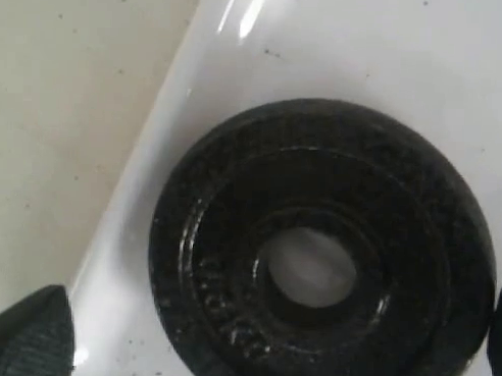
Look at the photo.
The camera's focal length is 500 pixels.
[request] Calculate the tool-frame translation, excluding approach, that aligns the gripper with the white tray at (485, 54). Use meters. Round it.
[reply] 0.05 to the right and 0.06 up
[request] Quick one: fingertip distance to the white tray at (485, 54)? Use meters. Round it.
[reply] 0.08
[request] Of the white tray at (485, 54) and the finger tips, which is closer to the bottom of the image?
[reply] the finger tips
